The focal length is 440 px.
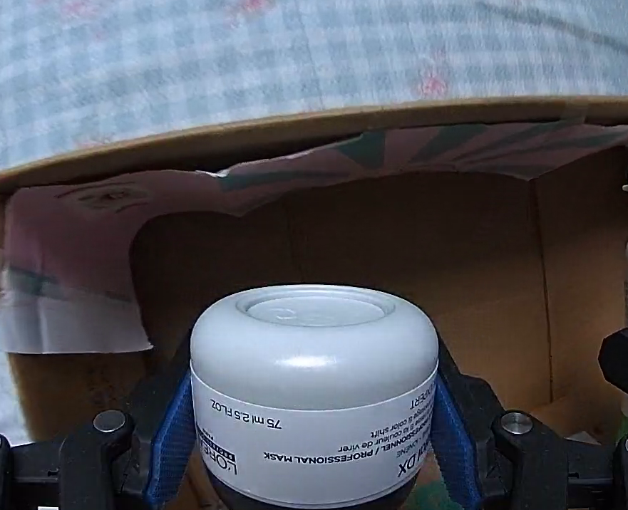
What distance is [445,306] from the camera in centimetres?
20.7

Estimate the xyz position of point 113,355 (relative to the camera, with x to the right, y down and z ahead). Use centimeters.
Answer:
(-7.4, 3.8, 14.8)

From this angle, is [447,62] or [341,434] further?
[447,62]

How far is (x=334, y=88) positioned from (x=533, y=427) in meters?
0.171

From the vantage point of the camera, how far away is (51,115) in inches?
7.00

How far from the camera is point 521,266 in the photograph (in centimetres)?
21.2

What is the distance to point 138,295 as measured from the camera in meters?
0.183

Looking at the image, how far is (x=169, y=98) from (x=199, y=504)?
0.197m

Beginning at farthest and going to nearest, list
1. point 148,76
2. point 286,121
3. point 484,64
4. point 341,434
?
1. point 484,64
2. point 148,76
3. point 286,121
4. point 341,434

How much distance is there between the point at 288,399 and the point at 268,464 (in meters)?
0.015

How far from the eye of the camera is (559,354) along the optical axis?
0.219 m

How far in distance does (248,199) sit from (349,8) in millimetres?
115

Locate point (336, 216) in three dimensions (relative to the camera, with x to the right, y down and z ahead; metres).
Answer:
(0.010, -0.017, 0.195)

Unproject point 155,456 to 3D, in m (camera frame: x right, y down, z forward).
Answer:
(-0.029, 0.038, 0.071)

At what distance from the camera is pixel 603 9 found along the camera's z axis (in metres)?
0.214

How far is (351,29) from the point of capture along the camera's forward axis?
194mm

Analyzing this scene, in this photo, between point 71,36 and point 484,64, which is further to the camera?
point 484,64

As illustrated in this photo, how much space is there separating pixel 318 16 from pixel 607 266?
0.715 feet

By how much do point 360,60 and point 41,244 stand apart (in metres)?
0.162

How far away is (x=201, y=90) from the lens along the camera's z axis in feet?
0.616

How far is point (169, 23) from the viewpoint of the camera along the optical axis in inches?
7.17

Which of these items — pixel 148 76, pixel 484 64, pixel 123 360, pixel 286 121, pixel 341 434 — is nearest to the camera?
pixel 341 434

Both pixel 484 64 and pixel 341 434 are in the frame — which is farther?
pixel 484 64
